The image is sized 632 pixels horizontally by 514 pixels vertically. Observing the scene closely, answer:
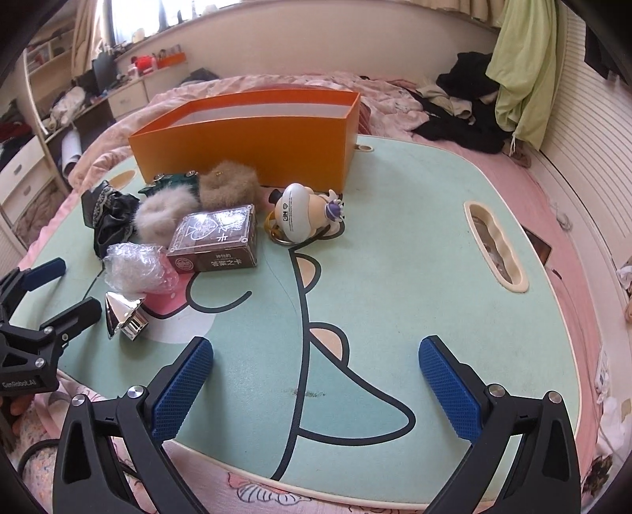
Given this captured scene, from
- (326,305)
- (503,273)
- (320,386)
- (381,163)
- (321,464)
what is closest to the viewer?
(321,464)

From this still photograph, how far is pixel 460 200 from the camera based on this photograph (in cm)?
20.0

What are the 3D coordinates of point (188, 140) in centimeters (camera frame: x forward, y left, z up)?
(17.5, 11.5, 11.6)

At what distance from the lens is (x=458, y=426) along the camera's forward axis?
0.203 feet

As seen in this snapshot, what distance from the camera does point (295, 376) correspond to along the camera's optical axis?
106 millimetres

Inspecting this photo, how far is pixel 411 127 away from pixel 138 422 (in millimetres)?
866

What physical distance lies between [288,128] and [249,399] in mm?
173

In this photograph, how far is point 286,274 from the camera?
14.5cm

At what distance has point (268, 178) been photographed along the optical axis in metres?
0.20

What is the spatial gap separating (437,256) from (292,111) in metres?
0.23

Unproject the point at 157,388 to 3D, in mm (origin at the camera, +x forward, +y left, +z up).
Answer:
(63, 55, -41)

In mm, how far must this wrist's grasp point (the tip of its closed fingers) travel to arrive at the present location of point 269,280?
43

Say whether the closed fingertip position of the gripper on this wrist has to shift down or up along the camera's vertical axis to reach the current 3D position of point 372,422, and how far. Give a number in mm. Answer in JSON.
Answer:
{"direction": "down", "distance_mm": 32}

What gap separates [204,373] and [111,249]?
0.10 metres

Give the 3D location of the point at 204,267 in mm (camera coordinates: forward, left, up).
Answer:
(143, 70, 1)

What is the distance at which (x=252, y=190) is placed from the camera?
159 millimetres

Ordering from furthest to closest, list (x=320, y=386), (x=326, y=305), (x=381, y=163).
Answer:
(x=381, y=163) → (x=326, y=305) → (x=320, y=386)

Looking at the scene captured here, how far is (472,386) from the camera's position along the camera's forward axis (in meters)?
0.06

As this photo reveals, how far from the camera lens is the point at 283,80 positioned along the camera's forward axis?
75.3 cm

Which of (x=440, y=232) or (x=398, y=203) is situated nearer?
(x=440, y=232)

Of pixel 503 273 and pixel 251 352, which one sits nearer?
pixel 251 352

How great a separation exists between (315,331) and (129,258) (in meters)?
0.11

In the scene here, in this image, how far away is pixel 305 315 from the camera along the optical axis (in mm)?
127

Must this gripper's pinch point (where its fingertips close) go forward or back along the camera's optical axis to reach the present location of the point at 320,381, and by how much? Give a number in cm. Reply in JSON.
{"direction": "back", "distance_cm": 2.5}

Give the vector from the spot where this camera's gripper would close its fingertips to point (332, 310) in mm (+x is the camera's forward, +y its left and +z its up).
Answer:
(0, -8, 14)

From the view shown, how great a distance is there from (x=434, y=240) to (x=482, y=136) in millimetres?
875

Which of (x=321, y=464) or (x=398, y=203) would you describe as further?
(x=398, y=203)
